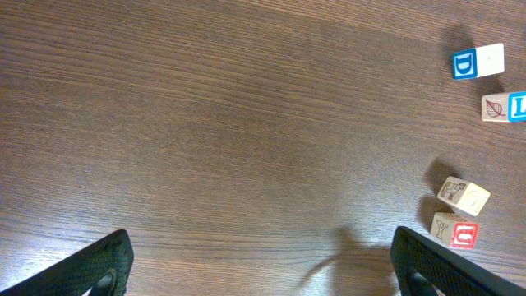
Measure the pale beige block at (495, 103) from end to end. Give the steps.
True span ≈ 3.0 cm
Edge pixels: (495, 120), (496, 93)
Apparent span = √((496 − 495)² + (120 − 93)²) = 27 px
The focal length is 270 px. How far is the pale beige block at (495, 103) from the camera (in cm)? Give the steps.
Depth = focal length × true span / apparent span = 270 × 3.0 / 27 = 30.0 cm
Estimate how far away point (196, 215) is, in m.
0.29
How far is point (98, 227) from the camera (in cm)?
28.0
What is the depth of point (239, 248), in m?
0.30
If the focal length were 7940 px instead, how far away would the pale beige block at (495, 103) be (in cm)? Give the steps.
Depth = focal length × true span / apparent span = 7940 × 3.0 / 27 = 882.2 cm
